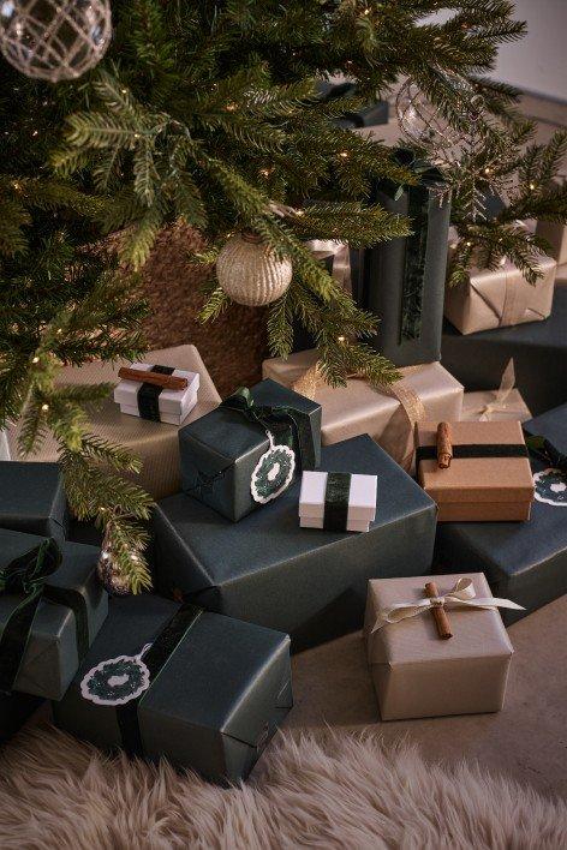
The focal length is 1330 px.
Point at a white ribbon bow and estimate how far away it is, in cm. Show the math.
Pixel: (448, 599)
Edge pixels: (379, 614), (521, 605)
Size in pixels = √((521 - 379)² + (614 - 605)²) = 142 px
Actual size ≈ 15.7 cm
Distance from the camera = focal length × actual size / size in pixels = 1330 × 15.7 / 142 = 147.0 cm
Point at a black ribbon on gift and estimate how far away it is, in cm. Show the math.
Pixel: (413, 238)
Edge pixels: (411, 151), (411, 339)
Size in pixels = 339 - 151 = 188 px
Actual size ≈ 22.6 cm
Distance from the camera = focal length × actual size / size in pixels = 1330 × 22.6 / 188 = 159.9 cm
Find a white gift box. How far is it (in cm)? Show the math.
Pixel: (165, 396)
Edge pixels: (114, 394), (196, 397)
Size in pixels = √((196 - 114)² + (397 - 394)²) = 82 px
Actual size ≈ 9.5 cm
Distance from the camera = focal length × actual size / size in pixels = 1330 × 9.5 / 82 = 154.1 cm
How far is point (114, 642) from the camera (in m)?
1.407
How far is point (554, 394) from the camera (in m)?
1.827
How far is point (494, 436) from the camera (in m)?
1.605
